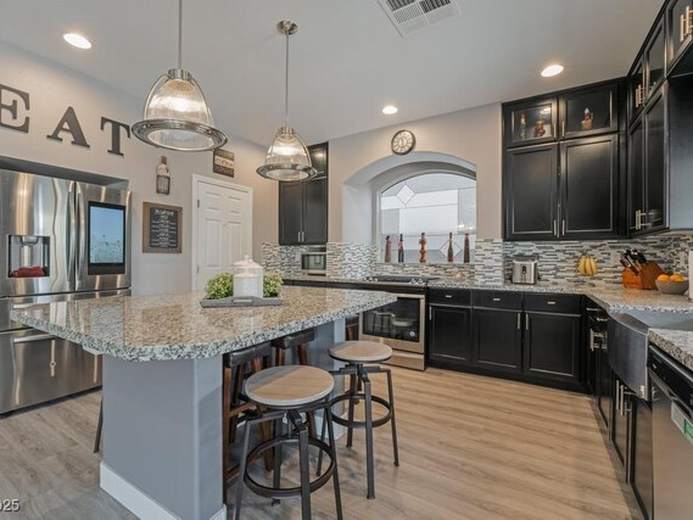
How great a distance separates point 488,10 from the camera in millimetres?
2244

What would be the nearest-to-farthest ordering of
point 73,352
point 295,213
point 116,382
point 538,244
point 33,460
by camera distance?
point 116,382 → point 33,460 → point 73,352 → point 538,244 → point 295,213

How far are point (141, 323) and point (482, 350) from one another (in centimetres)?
302

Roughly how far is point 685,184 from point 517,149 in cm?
157

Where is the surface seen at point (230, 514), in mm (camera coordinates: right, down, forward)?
(-520, 1141, 1582)

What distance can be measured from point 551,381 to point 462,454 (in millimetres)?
1555

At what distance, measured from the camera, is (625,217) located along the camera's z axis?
3080mm

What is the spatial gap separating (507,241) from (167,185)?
3530 mm

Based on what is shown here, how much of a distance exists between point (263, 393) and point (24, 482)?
1.52 metres

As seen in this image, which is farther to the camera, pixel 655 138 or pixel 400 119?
pixel 400 119

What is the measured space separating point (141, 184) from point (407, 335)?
10.2ft

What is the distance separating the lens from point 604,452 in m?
2.13

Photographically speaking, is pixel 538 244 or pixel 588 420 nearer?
pixel 588 420

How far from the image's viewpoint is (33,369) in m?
2.59

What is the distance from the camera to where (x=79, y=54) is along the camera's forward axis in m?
2.71

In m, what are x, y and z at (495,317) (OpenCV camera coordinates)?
(1.39, 0.54, 3.36)

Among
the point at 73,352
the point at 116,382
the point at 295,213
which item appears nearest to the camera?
the point at 116,382

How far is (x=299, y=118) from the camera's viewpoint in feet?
13.0

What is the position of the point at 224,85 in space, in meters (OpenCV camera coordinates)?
(-1.11, -1.58, 3.21)

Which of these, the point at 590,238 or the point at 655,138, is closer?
the point at 655,138

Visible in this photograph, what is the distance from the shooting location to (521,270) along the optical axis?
11.7 ft

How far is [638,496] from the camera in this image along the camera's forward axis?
158 cm

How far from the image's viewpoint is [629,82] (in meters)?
3.00
